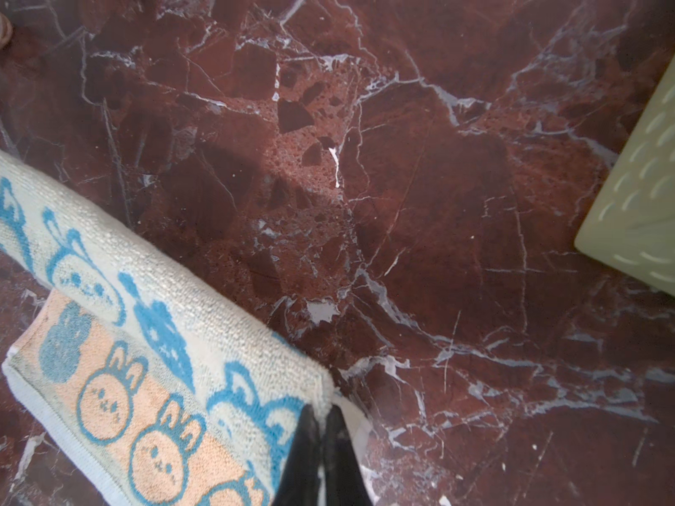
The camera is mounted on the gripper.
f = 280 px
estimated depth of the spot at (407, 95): 191 mm
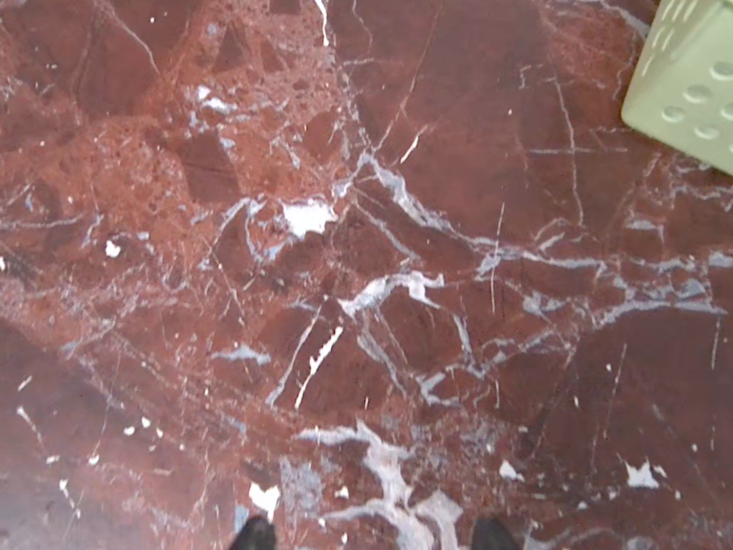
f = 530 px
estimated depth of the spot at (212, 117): 225 mm
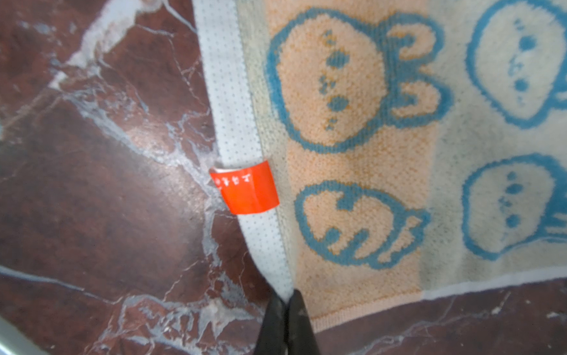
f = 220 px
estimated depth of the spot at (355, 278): 101 mm
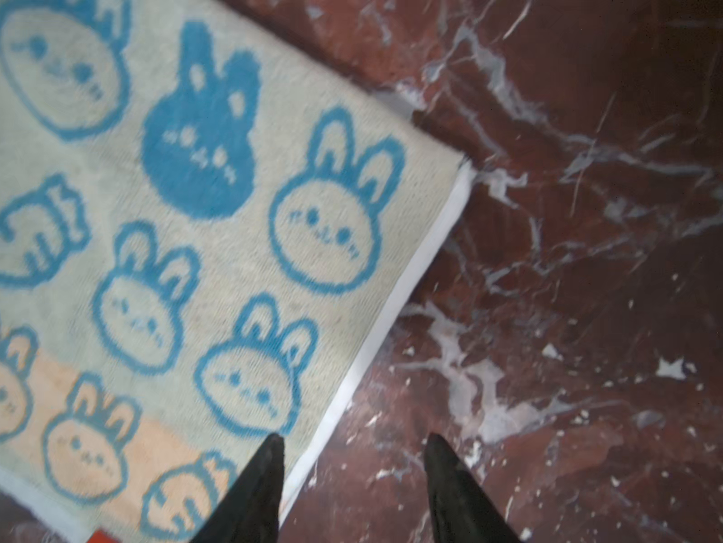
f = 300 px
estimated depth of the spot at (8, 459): 159 mm
